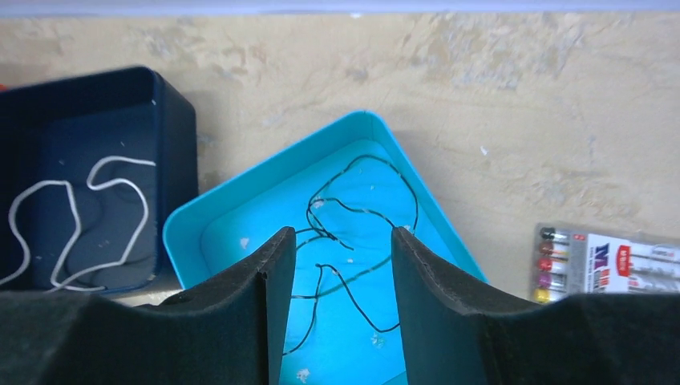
Q: Depth to the marker pack, please. [cm] Answer in JSON.
A: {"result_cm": 26.0}
Q: what is distance of the teal tray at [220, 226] to the camera
[cm] Answer in JSON.
A: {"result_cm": 30.5}
Q: Which side would I find the teal tray on relative to my fingers, left or right? Answer in JSON.
A: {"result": "left"}
Q: Please say if the marker pack is on the left or right of the tool. Answer in JSON.
A: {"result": "right"}
